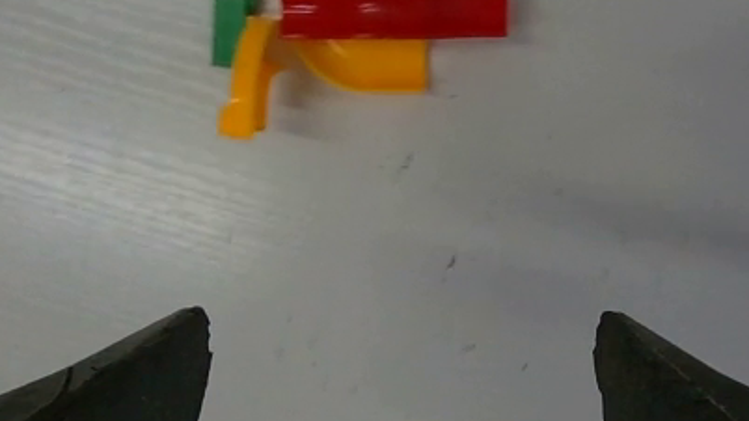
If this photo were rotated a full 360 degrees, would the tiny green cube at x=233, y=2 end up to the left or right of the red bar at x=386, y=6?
left
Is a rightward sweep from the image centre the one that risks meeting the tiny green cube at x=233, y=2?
no
